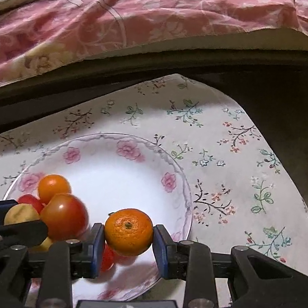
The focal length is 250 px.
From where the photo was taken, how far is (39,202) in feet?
0.724

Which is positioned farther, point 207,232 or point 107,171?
point 107,171

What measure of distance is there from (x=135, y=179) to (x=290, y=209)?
0.160 metres

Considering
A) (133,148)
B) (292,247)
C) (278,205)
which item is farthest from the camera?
(133,148)

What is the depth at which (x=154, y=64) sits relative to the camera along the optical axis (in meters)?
0.331

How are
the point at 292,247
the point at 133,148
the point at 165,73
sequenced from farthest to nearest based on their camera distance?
the point at 165,73 → the point at 133,148 → the point at 292,247

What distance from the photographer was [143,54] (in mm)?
331

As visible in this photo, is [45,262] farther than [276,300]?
Yes

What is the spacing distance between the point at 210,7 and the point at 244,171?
21.2cm

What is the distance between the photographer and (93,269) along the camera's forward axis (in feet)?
0.305

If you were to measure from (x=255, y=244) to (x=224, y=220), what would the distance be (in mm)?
38

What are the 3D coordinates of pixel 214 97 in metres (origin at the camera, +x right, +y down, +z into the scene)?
(0.085, -0.079, 0.341)

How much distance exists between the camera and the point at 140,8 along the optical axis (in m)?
0.284

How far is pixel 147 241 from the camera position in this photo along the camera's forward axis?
137 mm

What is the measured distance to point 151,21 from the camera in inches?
11.30

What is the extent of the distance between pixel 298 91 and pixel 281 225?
282 mm

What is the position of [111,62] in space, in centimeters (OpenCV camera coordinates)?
(-5.6, -12.7, 32.8)

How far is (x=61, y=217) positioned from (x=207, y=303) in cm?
16.5

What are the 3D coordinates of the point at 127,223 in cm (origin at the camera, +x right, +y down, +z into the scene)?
(-1.5, 3.9, 13.8)

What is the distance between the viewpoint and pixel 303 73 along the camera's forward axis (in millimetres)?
361

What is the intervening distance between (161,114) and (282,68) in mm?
217

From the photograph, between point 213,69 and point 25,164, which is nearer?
point 25,164

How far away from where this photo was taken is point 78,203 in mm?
206
